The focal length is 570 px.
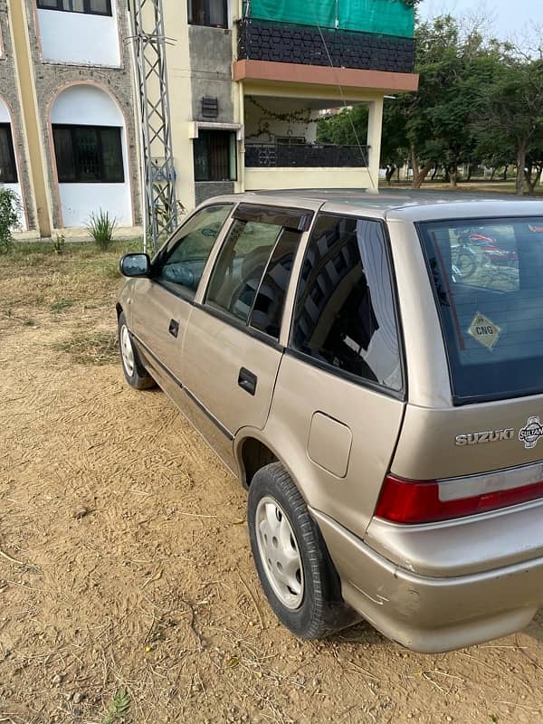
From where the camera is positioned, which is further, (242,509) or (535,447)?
(242,509)

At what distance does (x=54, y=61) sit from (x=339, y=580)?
16385 mm

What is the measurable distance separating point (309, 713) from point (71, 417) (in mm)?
3050

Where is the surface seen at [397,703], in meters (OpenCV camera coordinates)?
(0.47, 1.26, 2.11)

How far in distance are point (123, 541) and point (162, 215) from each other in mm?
11303

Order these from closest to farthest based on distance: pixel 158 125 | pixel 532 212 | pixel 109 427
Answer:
1. pixel 532 212
2. pixel 109 427
3. pixel 158 125

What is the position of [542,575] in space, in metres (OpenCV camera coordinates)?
(0.86, 0.68, 1.82)

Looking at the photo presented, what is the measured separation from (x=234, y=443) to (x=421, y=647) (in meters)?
1.22

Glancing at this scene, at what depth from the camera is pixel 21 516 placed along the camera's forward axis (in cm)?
323

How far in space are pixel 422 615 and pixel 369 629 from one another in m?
0.80

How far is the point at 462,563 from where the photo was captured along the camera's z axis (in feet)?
5.63

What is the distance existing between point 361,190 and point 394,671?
7.30 ft

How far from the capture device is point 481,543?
1.75 metres

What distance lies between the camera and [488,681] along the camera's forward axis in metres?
2.22

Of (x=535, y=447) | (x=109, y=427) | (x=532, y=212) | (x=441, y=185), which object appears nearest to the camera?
(x=535, y=447)

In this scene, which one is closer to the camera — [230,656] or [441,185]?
[230,656]

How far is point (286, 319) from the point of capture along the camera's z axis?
234 cm

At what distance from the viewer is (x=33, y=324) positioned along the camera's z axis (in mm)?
7020

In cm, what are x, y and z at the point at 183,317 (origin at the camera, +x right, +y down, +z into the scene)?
(-52, -26, 335)

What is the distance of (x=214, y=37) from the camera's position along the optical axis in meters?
16.3

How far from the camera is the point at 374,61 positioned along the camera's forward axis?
57.7ft

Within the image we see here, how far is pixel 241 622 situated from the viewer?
2492 mm

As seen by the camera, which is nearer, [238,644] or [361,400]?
[361,400]
